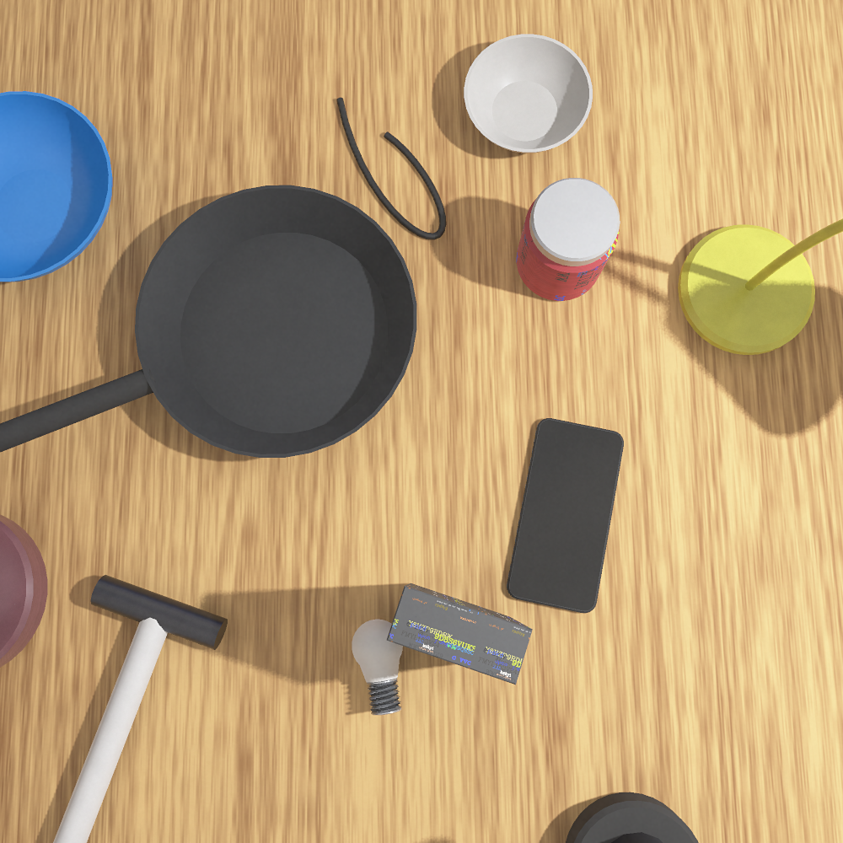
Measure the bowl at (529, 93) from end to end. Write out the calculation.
Physical span ≈ 11.4 cm
Endpoints: (464, 93), (592, 93)
Span in pixels = 592 − 464 = 128 px
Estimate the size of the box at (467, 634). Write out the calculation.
Physical span ≈ 8.7 cm
Endpoints: (396, 611), (524, 654)
Span in pixels = √((524 − 396)² + (654 − 611)²) = 135 px
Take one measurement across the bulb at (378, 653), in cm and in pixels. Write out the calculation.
Physical span ≈ 7.6 cm
Endpoints: (369, 621), (396, 712)
Span in pixels = √((396 − 369)² + (712 − 621)²) = 95 px
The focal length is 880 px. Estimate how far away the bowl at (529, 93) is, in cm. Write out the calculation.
Distance from the camera = focal length × physical span / span in pixels = 880 × 11.4 / 128 = 78.4 cm
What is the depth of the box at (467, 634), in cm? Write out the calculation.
Distance from the camera = focal length × physical span / span in pixels = 880 × 8.7 / 135 = 56.7 cm
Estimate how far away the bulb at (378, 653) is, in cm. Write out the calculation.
Distance from the camera = focal length × physical span / span in pixels = 880 × 7.6 / 95 = 70.4 cm
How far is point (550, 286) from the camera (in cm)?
75.1
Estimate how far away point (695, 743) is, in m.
0.723
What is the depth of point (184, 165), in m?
0.817
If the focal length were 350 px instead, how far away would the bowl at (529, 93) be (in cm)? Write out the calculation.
Distance from the camera = focal length × physical span / span in pixels = 350 × 11.4 / 128 = 31.2 cm
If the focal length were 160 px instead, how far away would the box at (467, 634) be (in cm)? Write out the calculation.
Distance from the camera = focal length × physical span / span in pixels = 160 × 8.7 / 135 = 10.3 cm
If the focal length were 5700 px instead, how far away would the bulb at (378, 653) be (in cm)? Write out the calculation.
Distance from the camera = focal length × physical span / span in pixels = 5700 × 7.6 / 95 = 456.0 cm
